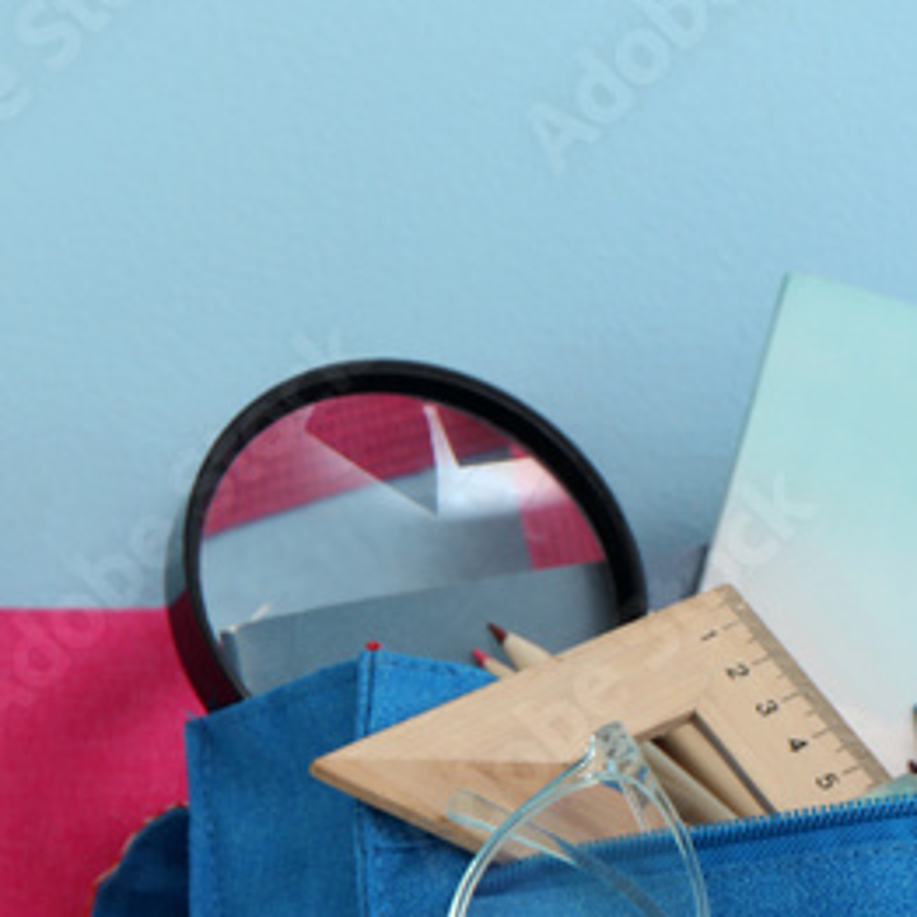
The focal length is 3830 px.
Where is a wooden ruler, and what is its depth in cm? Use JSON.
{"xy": [631, 694], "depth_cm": 83.0}
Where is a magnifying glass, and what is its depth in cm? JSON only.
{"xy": [390, 530], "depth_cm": 93.3}
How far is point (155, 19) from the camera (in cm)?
102.0
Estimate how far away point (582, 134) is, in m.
1.032
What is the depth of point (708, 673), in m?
0.844
